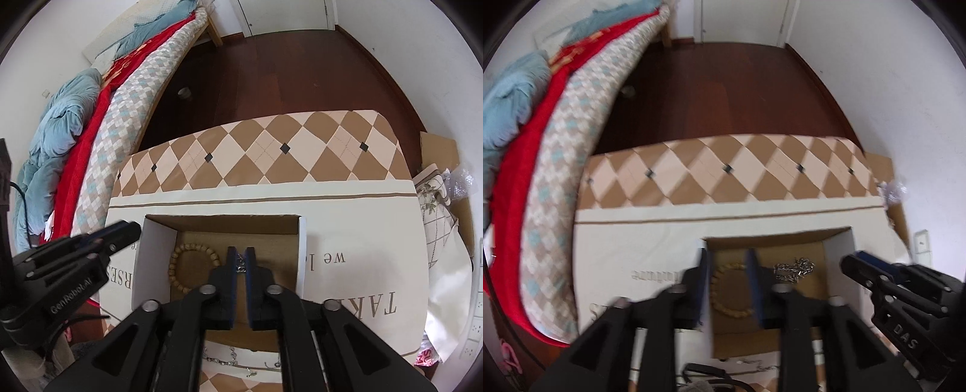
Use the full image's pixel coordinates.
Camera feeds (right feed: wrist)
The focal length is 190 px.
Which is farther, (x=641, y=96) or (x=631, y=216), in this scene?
(x=641, y=96)

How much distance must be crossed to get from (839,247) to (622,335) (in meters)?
0.25

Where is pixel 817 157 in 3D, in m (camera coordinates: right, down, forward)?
(0.166, -0.086, 0.302)

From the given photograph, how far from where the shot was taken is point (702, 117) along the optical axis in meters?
0.92

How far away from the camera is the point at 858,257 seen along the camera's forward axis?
13.1 centimetres

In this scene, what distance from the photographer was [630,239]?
233 mm

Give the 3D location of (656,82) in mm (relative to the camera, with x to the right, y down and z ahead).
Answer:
(-481, -854, 1027)

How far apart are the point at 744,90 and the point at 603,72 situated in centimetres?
88.1

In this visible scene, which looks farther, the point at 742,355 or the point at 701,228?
the point at 701,228

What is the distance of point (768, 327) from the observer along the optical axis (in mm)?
66

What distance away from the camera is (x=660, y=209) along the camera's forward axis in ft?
0.82

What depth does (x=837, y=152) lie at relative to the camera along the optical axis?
1.026 feet

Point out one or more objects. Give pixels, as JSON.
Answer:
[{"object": "metal chain", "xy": [794, 269]}]

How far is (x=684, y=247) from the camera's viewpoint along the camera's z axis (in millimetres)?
235

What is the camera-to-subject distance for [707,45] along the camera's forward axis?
129.8 cm

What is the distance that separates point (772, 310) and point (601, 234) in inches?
10.33

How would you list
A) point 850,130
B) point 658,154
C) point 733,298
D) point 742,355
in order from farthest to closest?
point 850,130
point 658,154
point 733,298
point 742,355

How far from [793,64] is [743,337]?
74.95 inches
